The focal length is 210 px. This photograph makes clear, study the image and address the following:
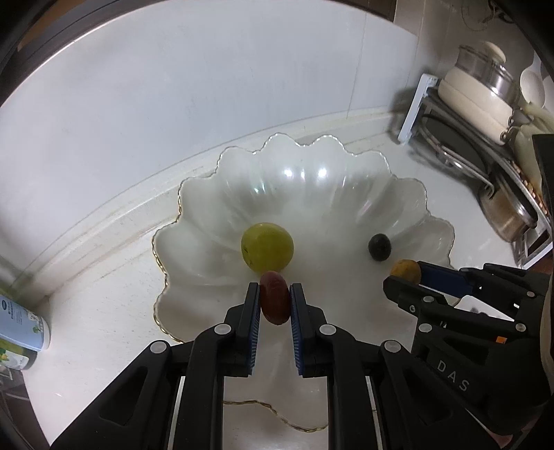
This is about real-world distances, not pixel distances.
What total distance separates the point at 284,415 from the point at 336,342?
0.277 feet

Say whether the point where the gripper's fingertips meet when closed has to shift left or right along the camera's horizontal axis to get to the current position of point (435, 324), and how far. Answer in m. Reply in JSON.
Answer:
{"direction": "right", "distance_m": 0.081}

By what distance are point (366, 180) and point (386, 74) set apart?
0.804ft

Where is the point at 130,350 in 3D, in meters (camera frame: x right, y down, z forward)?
(-0.156, 0.125, 0.165)

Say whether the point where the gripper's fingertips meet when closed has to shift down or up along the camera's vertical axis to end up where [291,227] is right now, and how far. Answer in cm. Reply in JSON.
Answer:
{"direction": "up", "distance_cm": 4.4}

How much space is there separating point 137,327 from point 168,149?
19.9 cm

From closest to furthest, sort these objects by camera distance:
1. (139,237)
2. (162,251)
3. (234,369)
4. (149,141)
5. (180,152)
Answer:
(234,369) → (162,251) → (149,141) → (180,152) → (139,237)

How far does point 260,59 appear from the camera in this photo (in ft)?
0.56

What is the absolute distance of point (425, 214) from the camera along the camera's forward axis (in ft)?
0.63

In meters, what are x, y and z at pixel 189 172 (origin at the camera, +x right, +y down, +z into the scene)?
(-0.102, -0.075, 0.234)

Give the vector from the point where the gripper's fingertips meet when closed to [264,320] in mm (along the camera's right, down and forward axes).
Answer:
(-9, 43, 51)

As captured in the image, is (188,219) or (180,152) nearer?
(188,219)

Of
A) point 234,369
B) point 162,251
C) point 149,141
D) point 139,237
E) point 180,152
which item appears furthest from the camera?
point 139,237

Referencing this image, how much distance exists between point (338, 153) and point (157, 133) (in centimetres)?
20.7

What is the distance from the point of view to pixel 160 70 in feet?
0.42

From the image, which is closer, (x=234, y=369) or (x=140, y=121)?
(x=234, y=369)

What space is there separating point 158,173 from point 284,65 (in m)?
0.20

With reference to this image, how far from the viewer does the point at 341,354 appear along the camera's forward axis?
6.0 centimetres

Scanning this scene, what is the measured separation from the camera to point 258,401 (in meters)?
0.11

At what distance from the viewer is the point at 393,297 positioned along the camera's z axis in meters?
0.13

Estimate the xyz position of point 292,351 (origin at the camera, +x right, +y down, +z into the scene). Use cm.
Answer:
(1.6, 10.3, 16.8)

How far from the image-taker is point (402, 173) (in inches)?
12.38

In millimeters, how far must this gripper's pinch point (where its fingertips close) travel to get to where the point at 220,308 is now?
74

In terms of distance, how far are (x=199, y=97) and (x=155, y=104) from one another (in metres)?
0.05

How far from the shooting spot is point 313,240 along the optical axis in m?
0.23

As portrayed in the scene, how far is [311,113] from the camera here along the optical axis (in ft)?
0.89

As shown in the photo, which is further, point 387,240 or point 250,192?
point 250,192
